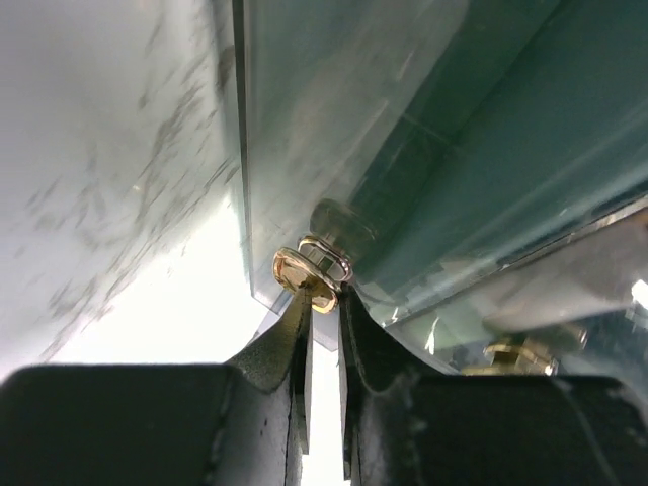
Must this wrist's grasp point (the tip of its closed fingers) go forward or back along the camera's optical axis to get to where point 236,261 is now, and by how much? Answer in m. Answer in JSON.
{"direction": "forward", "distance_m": 0.073}

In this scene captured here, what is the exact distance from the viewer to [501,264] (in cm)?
11.3

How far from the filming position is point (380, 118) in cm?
9.4

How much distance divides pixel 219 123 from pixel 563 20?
8.3 centimetres

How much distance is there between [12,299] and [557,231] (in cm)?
11.7

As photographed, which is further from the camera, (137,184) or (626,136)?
(137,184)

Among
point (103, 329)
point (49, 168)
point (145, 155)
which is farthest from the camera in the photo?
point (103, 329)

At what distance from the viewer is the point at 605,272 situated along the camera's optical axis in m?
0.095

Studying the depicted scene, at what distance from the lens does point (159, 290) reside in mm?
143

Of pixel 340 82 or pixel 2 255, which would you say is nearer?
pixel 2 255

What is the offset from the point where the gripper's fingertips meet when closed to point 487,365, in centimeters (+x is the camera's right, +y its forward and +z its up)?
(6.5, 1.0, -3.0)

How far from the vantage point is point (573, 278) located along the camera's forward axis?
0.336 ft

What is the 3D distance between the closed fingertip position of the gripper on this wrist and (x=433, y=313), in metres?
0.043

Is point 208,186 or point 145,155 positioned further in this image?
point 208,186

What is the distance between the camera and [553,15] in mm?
62

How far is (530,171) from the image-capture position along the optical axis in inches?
3.37

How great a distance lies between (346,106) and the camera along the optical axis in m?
0.097

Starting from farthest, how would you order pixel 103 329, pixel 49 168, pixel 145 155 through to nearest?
pixel 103 329 → pixel 145 155 → pixel 49 168

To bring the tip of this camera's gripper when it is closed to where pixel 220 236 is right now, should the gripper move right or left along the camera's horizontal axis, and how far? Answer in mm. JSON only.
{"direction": "left", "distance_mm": 45}

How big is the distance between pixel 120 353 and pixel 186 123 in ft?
0.312

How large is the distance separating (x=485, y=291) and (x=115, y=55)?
0.114 metres

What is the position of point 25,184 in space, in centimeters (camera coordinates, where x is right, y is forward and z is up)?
(-4.9, 6.3, 1.0)

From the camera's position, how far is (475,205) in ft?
0.330

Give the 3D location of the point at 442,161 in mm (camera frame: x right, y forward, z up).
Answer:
(27, 95, 20)

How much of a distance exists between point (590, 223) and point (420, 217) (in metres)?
0.042

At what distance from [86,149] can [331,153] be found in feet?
0.202

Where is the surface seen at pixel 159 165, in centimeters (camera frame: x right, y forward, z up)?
(-4.1, 9.6, 1.9)
